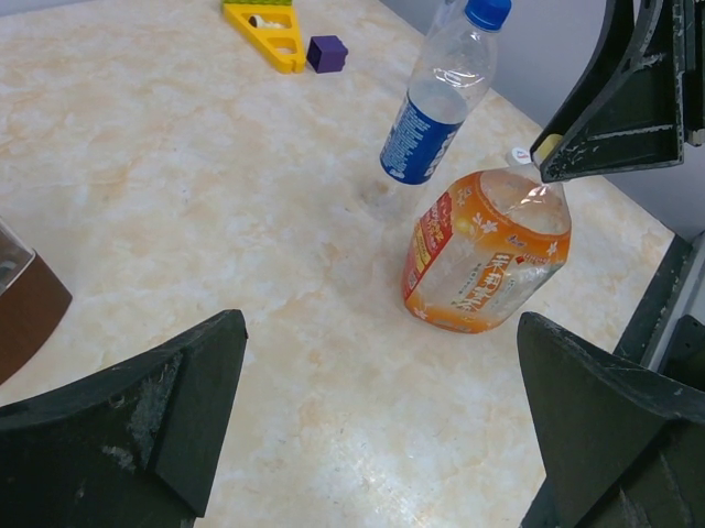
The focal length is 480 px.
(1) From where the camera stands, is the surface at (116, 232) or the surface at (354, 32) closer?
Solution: The surface at (116, 232).
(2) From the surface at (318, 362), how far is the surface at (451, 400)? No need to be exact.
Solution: 120 millimetres.
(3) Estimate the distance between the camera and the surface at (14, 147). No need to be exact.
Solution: 432 millimetres.
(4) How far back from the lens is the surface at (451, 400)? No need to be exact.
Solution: 409 millimetres.
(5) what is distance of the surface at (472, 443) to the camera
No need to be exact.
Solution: 392 millimetres.
